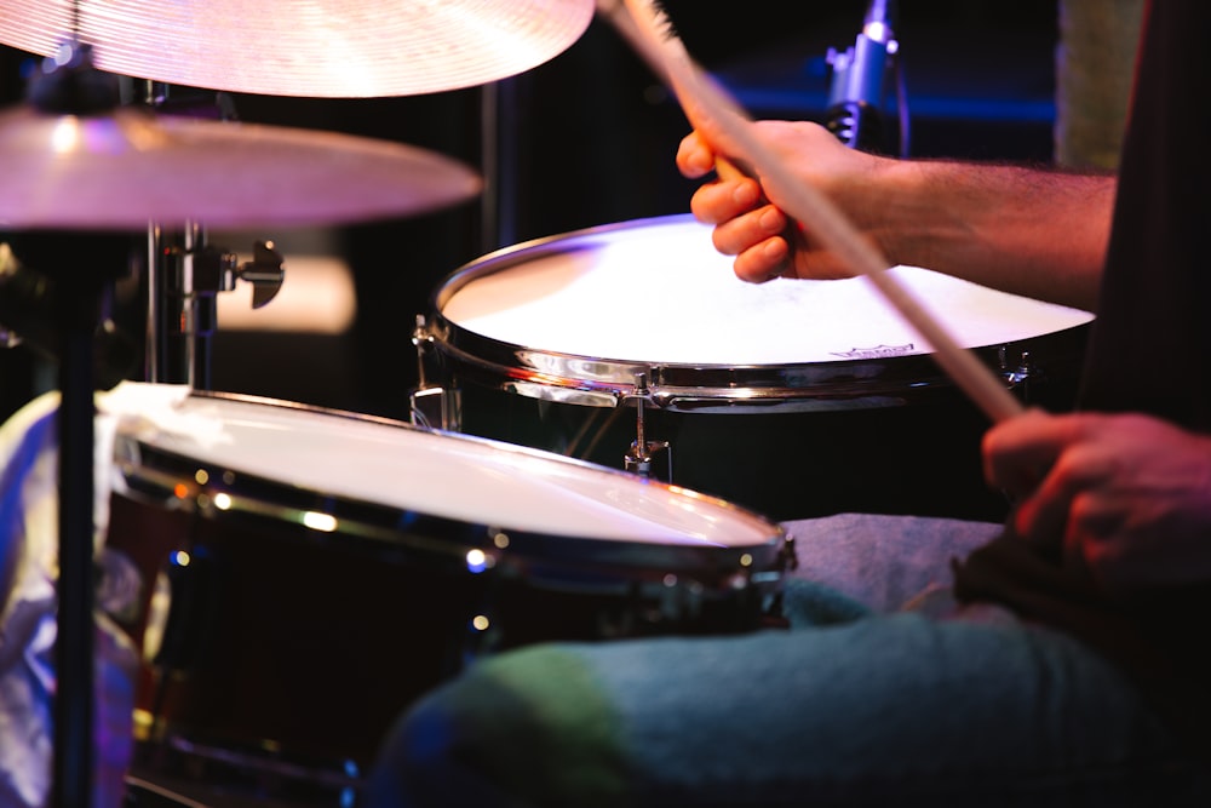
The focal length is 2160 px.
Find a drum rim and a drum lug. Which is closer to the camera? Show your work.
Drum rim: at (424, 527), depth ≈ 101.9 cm
Drum lug: at (428, 394), depth ≈ 137.8 cm
Comparison: 101.9 < 137.8
Closer to the camera: drum rim
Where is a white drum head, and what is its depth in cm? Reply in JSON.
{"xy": [430, 473], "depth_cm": 112.7}
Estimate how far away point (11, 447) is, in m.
1.157
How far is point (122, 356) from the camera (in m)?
1.172
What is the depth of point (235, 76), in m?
1.416
